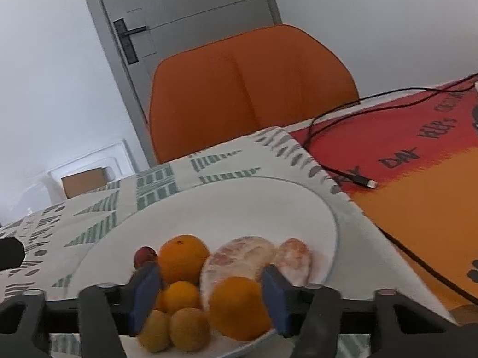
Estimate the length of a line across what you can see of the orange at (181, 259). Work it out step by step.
Actual size ≈ 3.7 cm
Endpoints: (157, 259), (206, 259)
Size in the image = 206 − 157 = 49 px
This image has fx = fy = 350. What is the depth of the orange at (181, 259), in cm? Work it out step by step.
Depth = focal length × actual size / size in the image = 350 × 3.7 / 49 = 26.4 cm
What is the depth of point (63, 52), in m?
1.525
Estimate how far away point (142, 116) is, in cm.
169.8
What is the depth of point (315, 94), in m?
0.741
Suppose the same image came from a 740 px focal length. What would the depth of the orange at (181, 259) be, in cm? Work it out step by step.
Depth = focal length × actual size / size in the image = 740 × 3.7 / 49 = 55.9 cm
